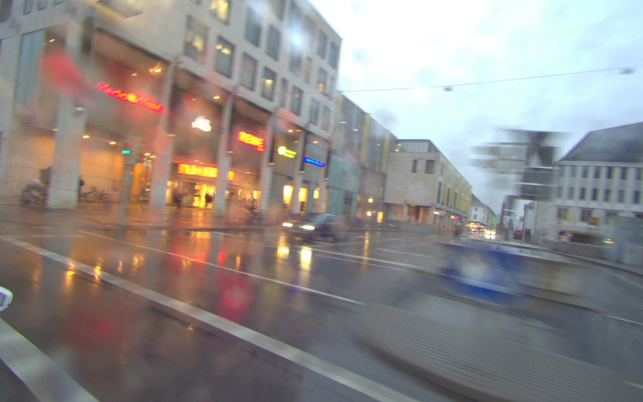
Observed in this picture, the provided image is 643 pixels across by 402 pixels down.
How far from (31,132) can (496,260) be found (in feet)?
85.0

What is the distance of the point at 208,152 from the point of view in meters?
28.1

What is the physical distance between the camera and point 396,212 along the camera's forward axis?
6812 centimetres

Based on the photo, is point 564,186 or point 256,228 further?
point 564,186

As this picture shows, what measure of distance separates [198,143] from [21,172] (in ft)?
36.7

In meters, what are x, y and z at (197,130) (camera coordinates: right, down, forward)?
(-10.30, -6.26, 27.05)

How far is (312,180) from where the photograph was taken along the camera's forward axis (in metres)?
42.7

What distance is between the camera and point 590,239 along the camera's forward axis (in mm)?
44511

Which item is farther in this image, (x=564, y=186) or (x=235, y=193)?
(x=564, y=186)

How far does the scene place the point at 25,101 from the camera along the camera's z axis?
18.5 m

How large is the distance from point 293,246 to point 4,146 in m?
18.1

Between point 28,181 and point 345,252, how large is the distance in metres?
20.2

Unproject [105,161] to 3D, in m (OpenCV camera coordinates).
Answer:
(-15.69, -3.34, 23.89)

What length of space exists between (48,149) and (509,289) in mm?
25639

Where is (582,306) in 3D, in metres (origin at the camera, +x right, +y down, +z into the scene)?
(6.09, 2.17, 7.75)

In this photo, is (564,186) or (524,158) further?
(564,186)

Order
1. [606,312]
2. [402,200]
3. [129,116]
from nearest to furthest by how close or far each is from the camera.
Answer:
[606,312] < [129,116] < [402,200]

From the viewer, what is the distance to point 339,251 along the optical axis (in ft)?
43.2

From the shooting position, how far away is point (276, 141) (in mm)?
29876

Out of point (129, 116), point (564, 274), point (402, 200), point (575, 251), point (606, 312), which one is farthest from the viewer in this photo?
point (402, 200)

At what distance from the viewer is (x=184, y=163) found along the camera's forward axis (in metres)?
32.1

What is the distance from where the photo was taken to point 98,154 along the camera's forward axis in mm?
23373

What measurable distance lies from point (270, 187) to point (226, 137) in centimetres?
654
